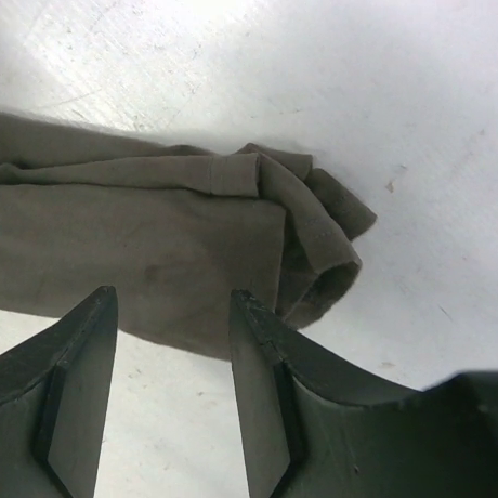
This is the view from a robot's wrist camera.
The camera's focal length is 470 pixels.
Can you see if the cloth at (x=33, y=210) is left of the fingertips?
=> yes
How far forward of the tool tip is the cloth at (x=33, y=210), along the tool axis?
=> approximately 5.7 centimetres
